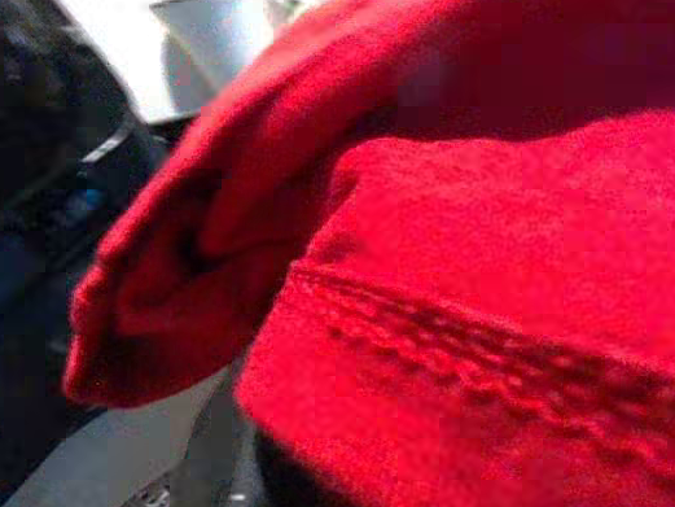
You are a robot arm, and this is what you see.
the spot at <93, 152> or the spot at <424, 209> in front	The spot at <424, 209>.
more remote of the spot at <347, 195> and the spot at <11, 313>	The spot at <11, 313>.
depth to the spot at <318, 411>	59 mm.
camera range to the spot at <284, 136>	62 mm.
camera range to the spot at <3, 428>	276 mm.
